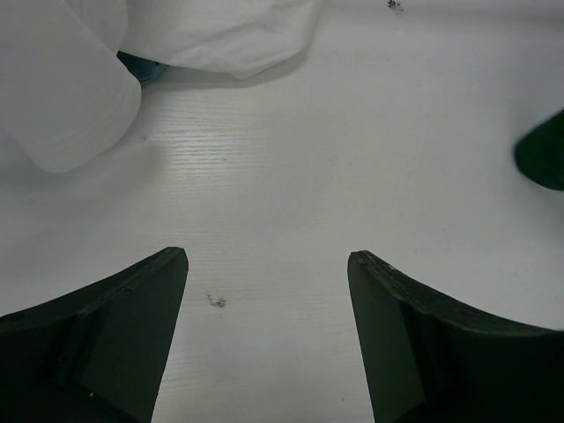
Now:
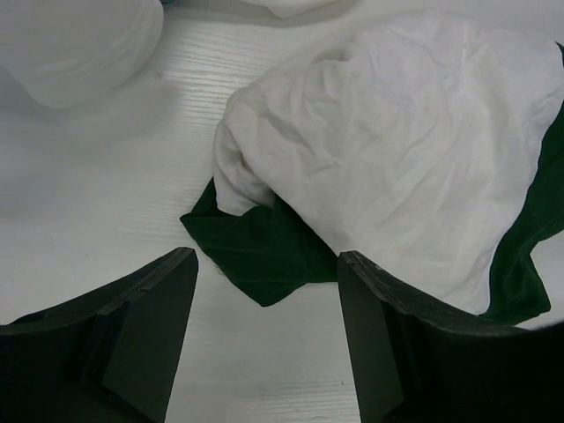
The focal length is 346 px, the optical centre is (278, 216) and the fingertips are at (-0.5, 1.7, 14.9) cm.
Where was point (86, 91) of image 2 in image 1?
[83, 155]
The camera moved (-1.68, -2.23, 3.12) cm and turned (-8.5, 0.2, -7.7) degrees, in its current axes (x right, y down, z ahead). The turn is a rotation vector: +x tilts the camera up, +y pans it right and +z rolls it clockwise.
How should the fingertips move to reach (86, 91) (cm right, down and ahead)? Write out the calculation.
Match in image 1: (83, 155)
Lens distortion: small
Without the rotation = (83, 155) rotated by (8.5, -0.2, 7.7) degrees = (87, 73)
Parallax in y = 73 - 91 = -18 px
Pixels from centre = 73 - 216 = -143 px
Depth = (focal length * move down - pixels from centre * move ahead) / parallax = (346 * (-2.23) - (-143) * 3.12) / (-18) = (-771.58 - (-446.16)) / (-18) = -325.42 / (-18) = 18.1 cm
Right of the camera: about -10.2 cm
Down from the camera: about -6.7 cm
Offset = (right, down, depth) - fingertips = (-10.2, -6.7, 18.1) - (-0.5, 1.7, 14.9) = (-9.7, -8.4, 3.2) cm
If I closed now, would that point be between the fingertips? no
